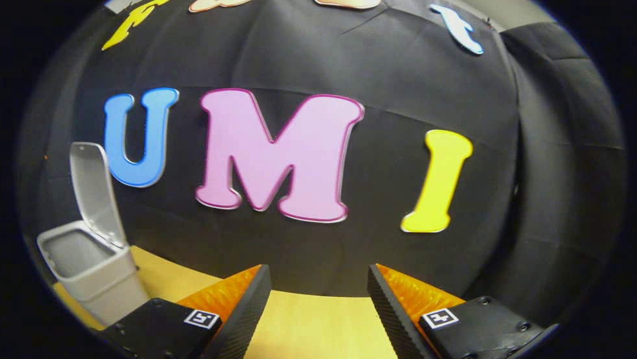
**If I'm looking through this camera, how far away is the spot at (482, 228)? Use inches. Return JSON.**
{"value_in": 22.8}

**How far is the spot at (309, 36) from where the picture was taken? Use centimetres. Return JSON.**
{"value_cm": 43.1}

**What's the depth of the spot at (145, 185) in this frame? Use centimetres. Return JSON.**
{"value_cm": 48.2}

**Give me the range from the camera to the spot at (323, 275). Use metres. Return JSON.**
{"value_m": 0.574}

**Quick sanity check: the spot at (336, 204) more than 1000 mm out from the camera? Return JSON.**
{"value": false}

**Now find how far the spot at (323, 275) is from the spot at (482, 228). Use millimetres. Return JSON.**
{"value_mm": 622}

